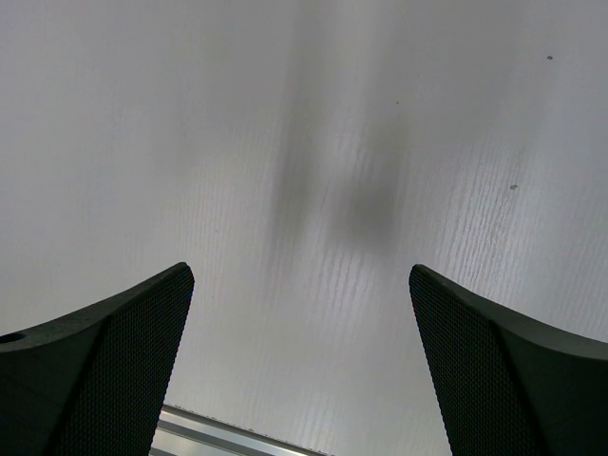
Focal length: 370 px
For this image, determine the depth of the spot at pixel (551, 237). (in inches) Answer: 8.6
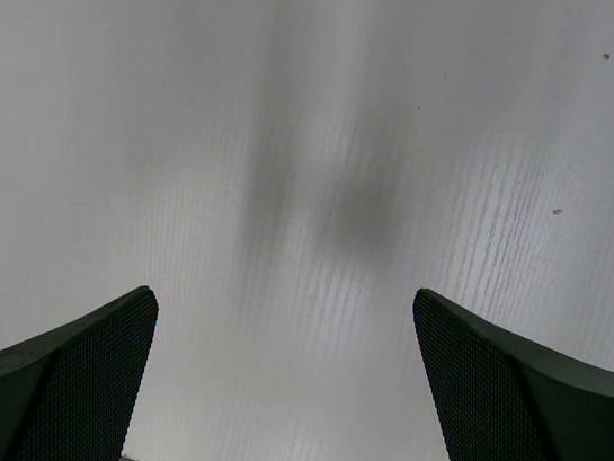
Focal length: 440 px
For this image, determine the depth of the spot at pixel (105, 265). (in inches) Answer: 10.5
